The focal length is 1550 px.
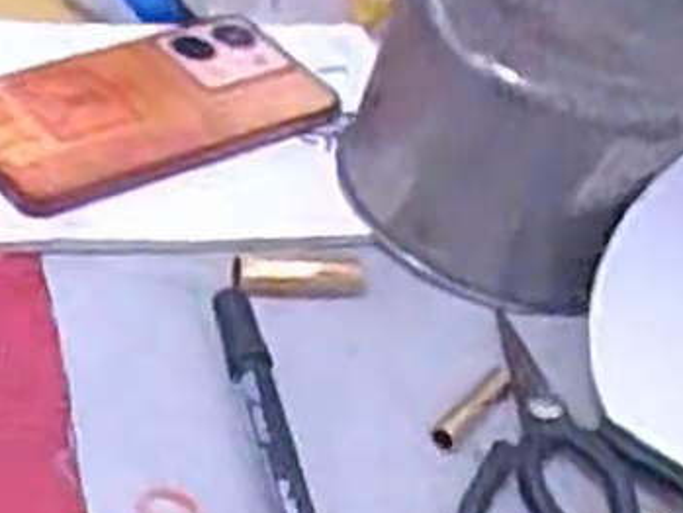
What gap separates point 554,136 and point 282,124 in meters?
0.121

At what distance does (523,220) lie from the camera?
22.99 inches

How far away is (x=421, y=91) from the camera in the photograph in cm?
58.0

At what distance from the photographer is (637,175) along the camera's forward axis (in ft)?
1.881

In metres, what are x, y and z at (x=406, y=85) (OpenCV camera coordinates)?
(0.023, -0.063, 0.588)

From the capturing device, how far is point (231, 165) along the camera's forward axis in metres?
0.615

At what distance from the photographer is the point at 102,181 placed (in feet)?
1.933

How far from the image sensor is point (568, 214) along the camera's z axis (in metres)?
0.581

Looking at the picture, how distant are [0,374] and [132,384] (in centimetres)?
4.5

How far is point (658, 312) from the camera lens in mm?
573

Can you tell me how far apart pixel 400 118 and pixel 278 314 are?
9.0cm

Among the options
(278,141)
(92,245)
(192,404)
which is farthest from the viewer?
(278,141)

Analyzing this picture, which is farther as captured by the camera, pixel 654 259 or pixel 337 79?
pixel 337 79

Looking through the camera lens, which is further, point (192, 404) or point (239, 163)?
point (239, 163)

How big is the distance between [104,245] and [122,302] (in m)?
0.032

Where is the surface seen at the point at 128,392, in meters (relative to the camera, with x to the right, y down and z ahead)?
(-0.072, 0.046, 0.520)

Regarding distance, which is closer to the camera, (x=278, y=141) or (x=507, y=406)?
(x=507, y=406)

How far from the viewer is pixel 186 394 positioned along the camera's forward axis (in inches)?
20.49

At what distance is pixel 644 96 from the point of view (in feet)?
1.833

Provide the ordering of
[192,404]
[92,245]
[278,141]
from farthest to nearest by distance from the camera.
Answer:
[278,141] > [92,245] > [192,404]

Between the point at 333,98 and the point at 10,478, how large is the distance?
0.249 meters

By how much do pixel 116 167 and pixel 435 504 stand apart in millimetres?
182

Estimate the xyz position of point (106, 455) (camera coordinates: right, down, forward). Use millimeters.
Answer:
(-77, 65, 501)
